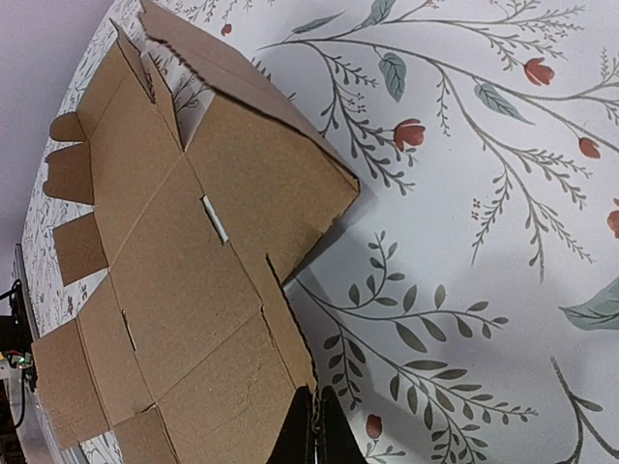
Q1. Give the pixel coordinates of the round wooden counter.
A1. I don't see a round wooden counter.

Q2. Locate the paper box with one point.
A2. (185, 261)

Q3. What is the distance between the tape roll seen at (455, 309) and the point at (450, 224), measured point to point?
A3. I can't tell, because I don't see any tape roll.

